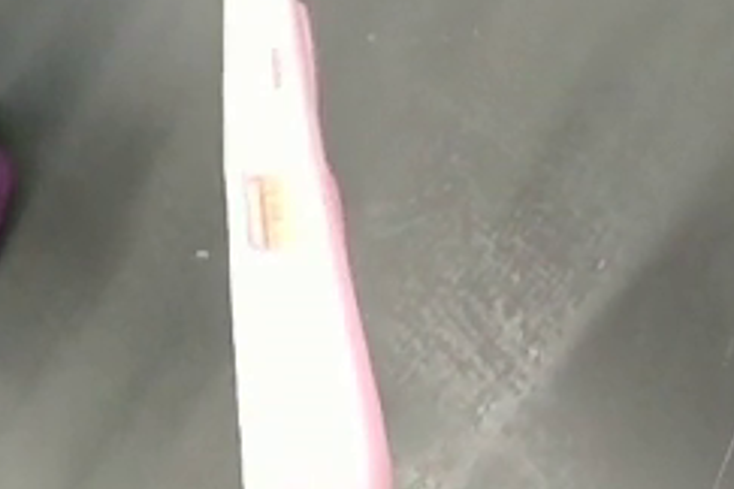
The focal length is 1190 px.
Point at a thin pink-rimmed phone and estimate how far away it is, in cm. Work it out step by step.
Position in the image: (315, 469)
Edge pixels: (246, 486), (390, 477)
Apparent span = √((390 - 246)² + (486 - 477)²) = 144 px
True span ≈ 1.2 cm
Depth = focal length × true span / apparent span = 1190 × 1.2 / 144 = 9.9 cm
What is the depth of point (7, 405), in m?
0.38
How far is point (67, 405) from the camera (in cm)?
36.8
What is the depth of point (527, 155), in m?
0.29
